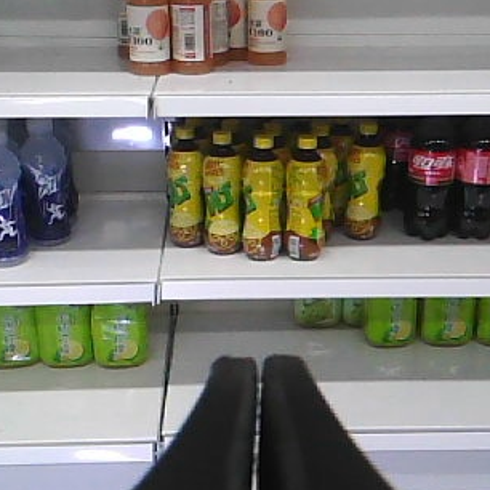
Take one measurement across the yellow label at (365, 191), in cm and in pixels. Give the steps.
Real size ≈ 12.9 cm
Edge pixels: (364, 220), (367, 148)
Apparent size = √((367 - 364)² + (220 - 148)²) = 72 px
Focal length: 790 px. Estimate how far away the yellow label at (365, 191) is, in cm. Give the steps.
Distance = focal length · real size / apparent size = 790 · 12.9 / 72 = 141.5 cm
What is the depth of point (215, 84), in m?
1.183
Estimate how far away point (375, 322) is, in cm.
151.6
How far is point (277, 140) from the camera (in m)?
1.281
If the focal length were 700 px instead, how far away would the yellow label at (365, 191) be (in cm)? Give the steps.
Distance = focal length · real size / apparent size = 700 · 12.9 / 72 = 125.4 cm
